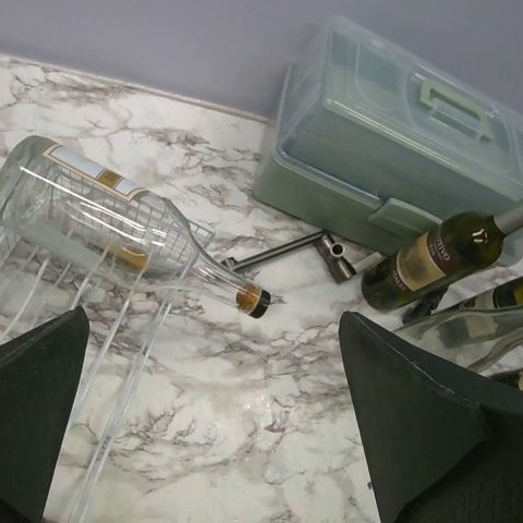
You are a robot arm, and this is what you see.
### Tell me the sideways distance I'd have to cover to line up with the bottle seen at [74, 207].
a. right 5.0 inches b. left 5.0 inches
b

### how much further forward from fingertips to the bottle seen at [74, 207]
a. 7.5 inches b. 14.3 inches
a

